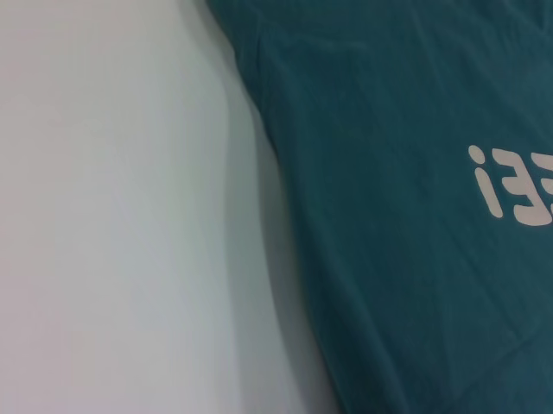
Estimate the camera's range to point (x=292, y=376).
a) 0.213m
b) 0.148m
a) 0.213m
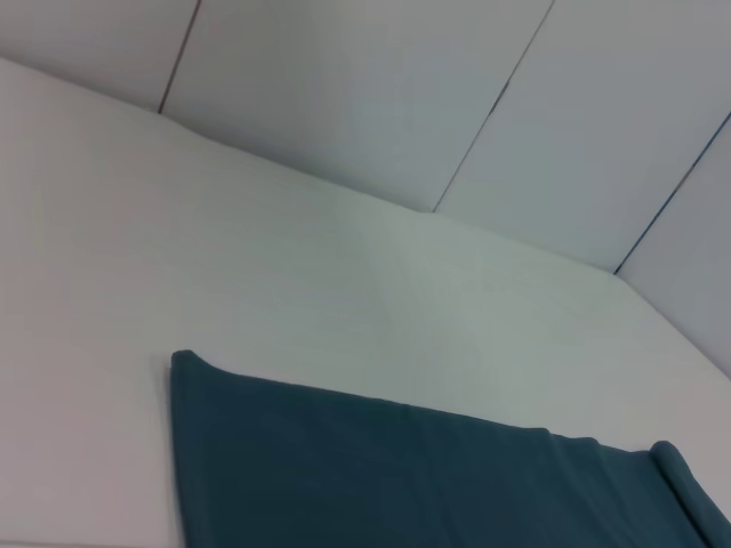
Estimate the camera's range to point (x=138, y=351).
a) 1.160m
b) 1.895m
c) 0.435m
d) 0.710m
c) 0.435m
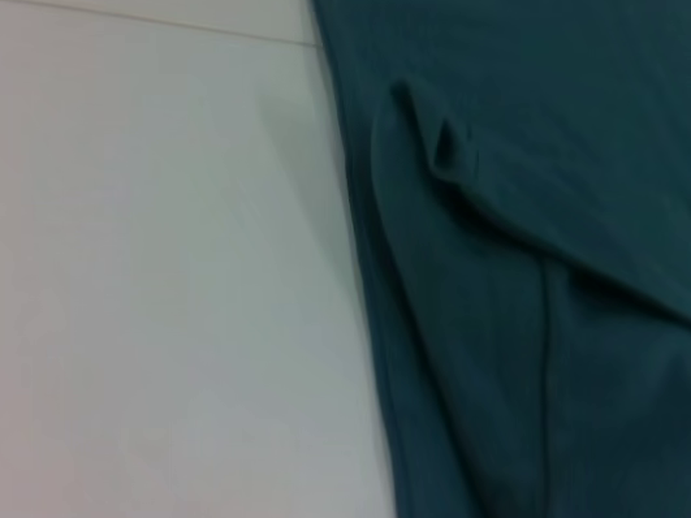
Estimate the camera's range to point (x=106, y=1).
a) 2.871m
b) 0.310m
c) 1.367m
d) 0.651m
b) 0.310m
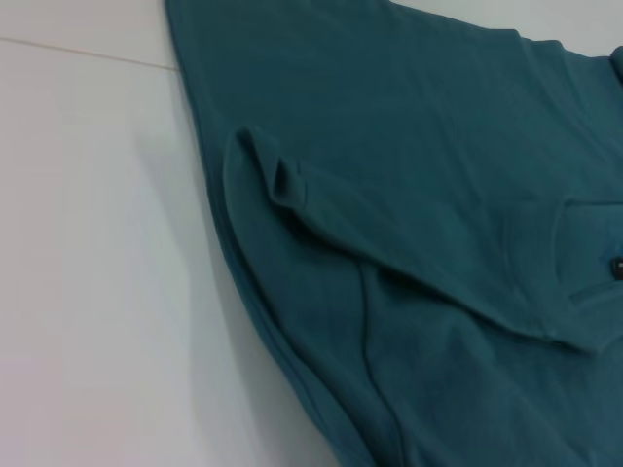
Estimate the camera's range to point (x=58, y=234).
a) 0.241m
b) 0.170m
a) 0.241m
